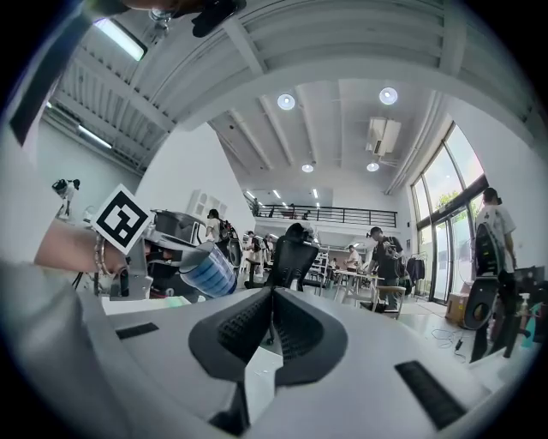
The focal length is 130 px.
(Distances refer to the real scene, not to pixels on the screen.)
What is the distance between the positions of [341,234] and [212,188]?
586.3 cm

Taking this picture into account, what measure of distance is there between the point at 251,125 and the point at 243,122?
1.262ft

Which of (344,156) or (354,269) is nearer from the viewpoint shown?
(354,269)

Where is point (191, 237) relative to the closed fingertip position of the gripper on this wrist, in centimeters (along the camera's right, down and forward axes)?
(-110.3, 13.9, 145.2)

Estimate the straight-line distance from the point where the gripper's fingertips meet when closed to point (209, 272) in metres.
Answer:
0.129

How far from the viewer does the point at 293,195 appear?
7.410m

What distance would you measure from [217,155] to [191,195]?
136.2 centimetres

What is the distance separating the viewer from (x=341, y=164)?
20.135 feet

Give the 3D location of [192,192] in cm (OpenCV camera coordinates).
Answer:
(-189.2, -70.3, 265.9)

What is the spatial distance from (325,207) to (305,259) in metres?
5.809

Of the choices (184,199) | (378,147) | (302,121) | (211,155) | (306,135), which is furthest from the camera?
(306,135)

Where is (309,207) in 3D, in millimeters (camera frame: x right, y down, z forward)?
(1929, -852, 6814)

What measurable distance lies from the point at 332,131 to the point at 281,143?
2499 millimetres

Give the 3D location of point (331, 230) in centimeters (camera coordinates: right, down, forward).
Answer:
(279.8, 35.8, 592.1)

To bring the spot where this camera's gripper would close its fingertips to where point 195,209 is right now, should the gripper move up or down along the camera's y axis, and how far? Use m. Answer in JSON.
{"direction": "up", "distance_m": 0.355}

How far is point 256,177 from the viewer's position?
7.819 metres

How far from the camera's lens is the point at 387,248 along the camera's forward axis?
154.6cm

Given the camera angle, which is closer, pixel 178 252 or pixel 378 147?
pixel 178 252

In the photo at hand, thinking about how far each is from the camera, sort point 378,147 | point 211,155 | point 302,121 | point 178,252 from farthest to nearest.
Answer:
point 302,121
point 378,147
point 211,155
point 178,252

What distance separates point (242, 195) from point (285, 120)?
381.9cm

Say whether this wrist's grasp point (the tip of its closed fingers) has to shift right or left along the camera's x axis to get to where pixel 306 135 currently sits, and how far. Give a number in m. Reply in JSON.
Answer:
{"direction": "right", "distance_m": 1.507}

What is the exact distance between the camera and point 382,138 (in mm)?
3099

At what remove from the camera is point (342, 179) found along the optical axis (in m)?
6.300

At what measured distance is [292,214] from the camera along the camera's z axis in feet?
23.164

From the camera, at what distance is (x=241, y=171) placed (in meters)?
7.484

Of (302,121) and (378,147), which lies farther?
(302,121)

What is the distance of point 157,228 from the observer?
52.41 inches
